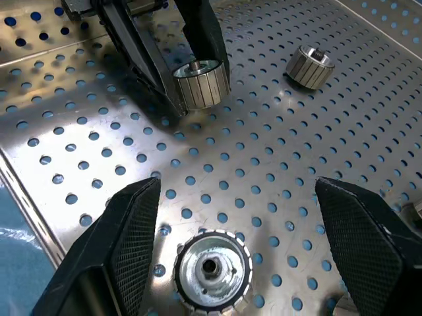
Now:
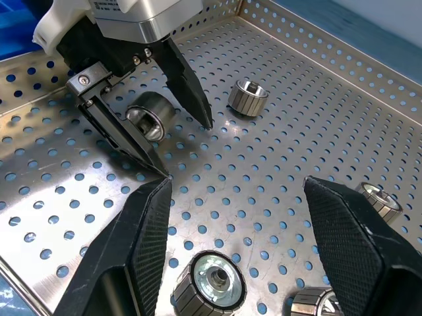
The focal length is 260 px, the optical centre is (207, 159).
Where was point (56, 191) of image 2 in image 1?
[89, 137]
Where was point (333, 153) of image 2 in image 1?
[403, 144]
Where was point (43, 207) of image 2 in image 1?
[75, 150]
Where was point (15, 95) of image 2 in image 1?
[61, 32]
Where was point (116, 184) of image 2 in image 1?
[153, 139]
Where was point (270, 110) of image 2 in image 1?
[333, 86]
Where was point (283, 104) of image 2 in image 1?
[348, 81]
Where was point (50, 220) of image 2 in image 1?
[79, 165]
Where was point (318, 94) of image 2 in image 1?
[392, 75]
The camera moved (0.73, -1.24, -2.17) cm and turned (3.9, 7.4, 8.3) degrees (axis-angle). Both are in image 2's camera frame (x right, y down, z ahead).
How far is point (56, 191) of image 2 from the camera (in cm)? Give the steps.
In image 1: (89, 137)
Lens distortion: small
Corrected for the turn = (89, 137) rotated by (-3.9, -7.4, -8.3) degrees = (45, 175)
Disparity in y = 175 - 191 = -16 px
Pixels from centre = 175 - 159 = 16 px
Depth = (focal length × move down - pixels from centre × move ahead) / disparity = (260 × (-1.24) - 16 × (-2.17)) / (-16) = (-322.4 - (-34.72)) / (-16) = -287.68 / (-16) = 18.0 cm
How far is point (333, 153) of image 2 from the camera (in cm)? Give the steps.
In image 1: (403, 144)
Lens distortion: small
Corrected for the turn = (403, 144) rotated by (-3.9, -7.4, -8.3) degrees = (352, 139)
Disparity in x = 352 - 333 = 19 px
Pixels from centre = 352 - 207 = 145 px
Depth = (focal length × move right - pixels from centre × move ahead) / disparity = (260 × 0.73 - 145 × (-2.17)) / 19 = (189.8 - (-314.65)) / 19 = 504.45 / 19 = 26.6 cm
